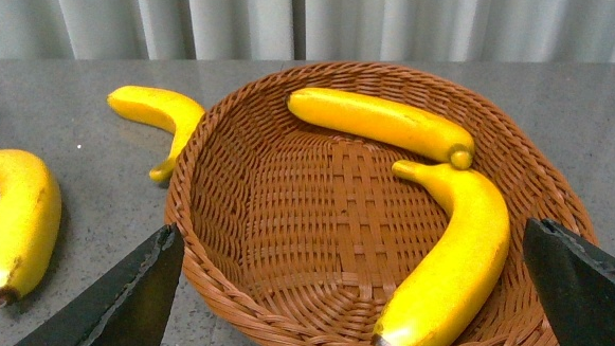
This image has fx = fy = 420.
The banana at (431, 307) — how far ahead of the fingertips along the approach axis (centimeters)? 6.7 cm.
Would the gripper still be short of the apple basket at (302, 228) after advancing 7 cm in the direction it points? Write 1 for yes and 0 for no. 1
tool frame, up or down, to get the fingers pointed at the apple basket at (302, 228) It's down.
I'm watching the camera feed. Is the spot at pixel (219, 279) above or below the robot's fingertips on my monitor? In the frame, the spot at pixel (219, 279) is below the robot's fingertips.
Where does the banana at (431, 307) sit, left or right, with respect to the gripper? The answer is right.
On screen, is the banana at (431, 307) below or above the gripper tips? The banana at (431, 307) appears below the gripper tips in the photo.
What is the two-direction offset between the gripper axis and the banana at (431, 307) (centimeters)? Move 5.6 cm right and 11.3 cm down.
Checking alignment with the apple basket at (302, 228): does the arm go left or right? The apple basket at (302, 228)? left.
